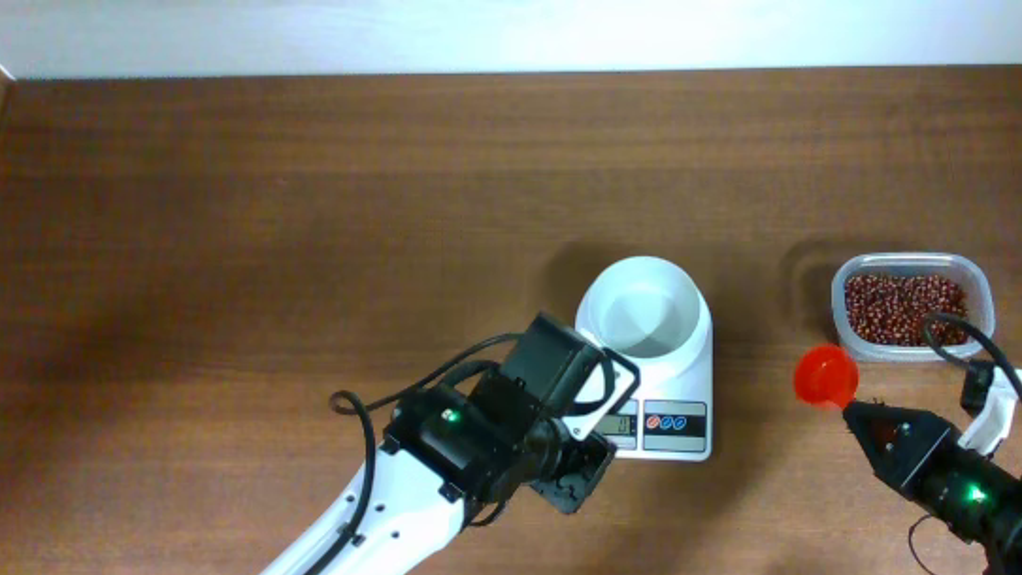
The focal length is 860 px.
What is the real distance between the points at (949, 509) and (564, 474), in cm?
29.4
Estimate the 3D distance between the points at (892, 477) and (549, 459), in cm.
26.1
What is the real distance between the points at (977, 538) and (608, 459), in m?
0.281
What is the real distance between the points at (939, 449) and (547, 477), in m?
0.299
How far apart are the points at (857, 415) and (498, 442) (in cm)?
35.8
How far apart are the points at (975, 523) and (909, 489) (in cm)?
5.1
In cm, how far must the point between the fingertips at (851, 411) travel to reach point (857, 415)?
1.0
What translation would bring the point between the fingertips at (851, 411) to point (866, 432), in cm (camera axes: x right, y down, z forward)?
0.5, 1.5, -2.4
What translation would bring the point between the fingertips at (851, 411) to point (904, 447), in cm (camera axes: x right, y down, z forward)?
2.2, 2.3, -6.4
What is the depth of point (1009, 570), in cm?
55.9
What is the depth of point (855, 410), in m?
0.745
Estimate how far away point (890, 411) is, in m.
0.718
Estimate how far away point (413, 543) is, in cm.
49.2
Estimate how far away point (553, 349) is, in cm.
57.6
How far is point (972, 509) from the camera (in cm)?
63.5
